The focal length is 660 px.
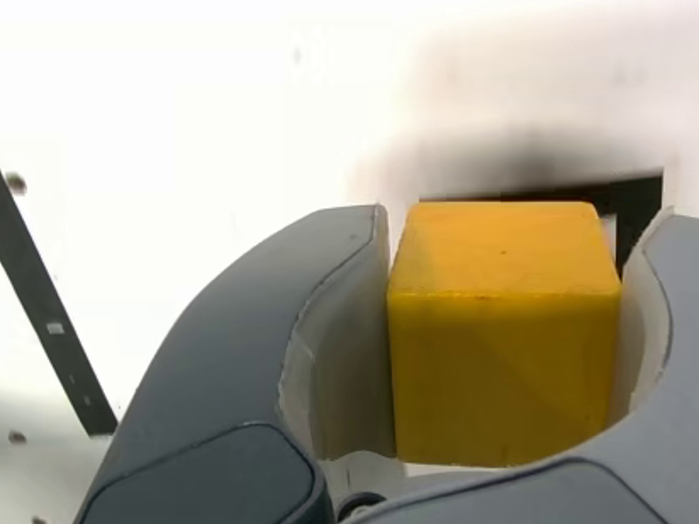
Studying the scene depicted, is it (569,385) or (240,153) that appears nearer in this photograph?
(569,385)

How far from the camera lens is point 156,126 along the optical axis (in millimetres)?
268

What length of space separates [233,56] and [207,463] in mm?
208

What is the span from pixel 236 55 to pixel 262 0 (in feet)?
0.073

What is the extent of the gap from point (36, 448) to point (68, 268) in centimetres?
11.9

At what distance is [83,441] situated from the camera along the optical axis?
35.4 cm

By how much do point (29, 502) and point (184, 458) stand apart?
36.7cm

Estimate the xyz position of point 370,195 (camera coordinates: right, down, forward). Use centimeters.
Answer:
(0.9, -2.7, 27.3)

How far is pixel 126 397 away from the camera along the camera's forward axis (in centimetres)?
33.6

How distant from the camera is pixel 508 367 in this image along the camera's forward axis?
0.111 metres

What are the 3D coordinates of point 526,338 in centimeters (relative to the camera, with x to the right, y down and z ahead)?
(2.9, 1.3, 10.8)

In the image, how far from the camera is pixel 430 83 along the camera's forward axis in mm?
250

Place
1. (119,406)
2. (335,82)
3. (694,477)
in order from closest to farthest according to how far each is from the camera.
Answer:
(694,477), (335,82), (119,406)

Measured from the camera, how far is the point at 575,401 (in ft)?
0.364

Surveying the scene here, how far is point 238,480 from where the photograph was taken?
0.070 meters

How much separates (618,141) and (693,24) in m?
0.048

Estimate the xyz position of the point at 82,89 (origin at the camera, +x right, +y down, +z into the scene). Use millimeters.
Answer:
(-104, -67, 264)

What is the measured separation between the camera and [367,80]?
25.2 cm

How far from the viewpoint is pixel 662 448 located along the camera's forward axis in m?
0.061

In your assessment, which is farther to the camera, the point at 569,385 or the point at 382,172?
the point at 382,172

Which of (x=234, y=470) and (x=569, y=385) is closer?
(x=234, y=470)

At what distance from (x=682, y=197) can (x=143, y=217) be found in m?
0.224

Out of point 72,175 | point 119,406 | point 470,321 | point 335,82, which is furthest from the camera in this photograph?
point 119,406
